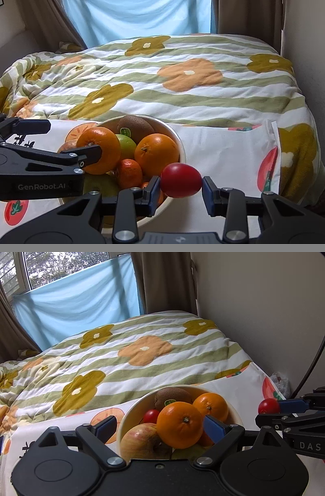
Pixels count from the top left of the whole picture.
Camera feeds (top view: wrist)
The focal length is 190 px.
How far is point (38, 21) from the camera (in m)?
1.154
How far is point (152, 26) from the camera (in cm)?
136.6
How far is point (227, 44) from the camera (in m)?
0.958
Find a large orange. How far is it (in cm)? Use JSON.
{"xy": [108, 147], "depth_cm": 20.4}
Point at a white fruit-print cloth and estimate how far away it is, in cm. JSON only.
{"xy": [227, 152], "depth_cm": 28.6}
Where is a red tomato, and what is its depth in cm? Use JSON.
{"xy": [181, 184], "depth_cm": 13.3}
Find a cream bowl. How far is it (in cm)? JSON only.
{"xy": [178, 139], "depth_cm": 26.5}
